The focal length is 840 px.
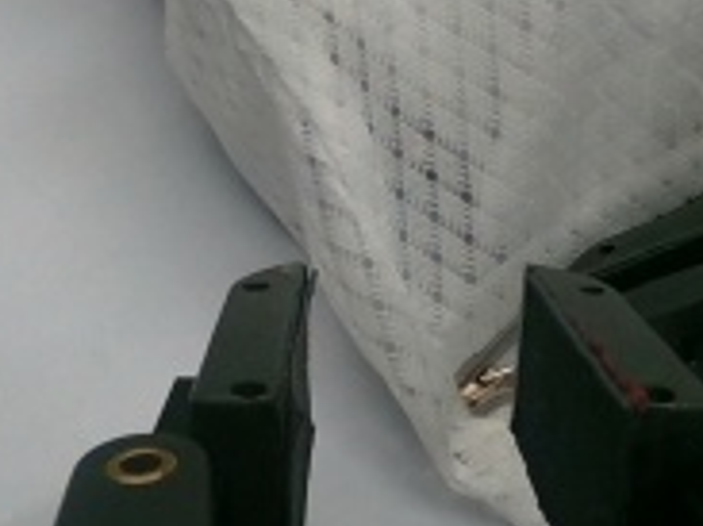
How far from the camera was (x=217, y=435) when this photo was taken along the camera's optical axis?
74 mm

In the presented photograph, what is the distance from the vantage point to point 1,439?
0.488ft

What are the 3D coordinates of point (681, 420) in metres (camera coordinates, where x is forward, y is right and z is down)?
(0.070, 0.028, 0.013)

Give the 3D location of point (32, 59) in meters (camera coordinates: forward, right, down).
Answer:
(0.229, -0.088, -0.056)

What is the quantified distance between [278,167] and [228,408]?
0.098 metres

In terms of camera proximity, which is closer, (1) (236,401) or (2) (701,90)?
(1) (236,401)

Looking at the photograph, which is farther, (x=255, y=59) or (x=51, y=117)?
(x=51, y=117)

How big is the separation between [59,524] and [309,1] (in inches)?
4.69

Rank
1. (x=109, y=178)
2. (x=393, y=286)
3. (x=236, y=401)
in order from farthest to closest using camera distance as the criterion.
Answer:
(x=109, y=178), (x=393, y=286), (x=236, y=401)

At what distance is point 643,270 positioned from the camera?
155 mm

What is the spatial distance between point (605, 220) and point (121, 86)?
0.434ft

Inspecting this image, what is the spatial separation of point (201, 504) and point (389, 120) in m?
0.106

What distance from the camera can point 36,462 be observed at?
14.7 cm

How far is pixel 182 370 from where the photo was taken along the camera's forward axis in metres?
0.162

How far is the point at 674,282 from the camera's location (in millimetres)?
141

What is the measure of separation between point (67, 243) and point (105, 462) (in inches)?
4.88

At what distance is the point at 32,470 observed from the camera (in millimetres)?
146

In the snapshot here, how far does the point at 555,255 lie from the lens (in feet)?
0.544

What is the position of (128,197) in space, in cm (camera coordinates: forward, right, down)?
(19.6, -5.3, -1.5)

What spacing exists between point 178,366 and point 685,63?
114 millimetres

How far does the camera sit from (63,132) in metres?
0.210

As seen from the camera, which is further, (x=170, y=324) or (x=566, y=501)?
(x=170, y=324)

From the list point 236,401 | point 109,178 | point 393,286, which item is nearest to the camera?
point 236,401
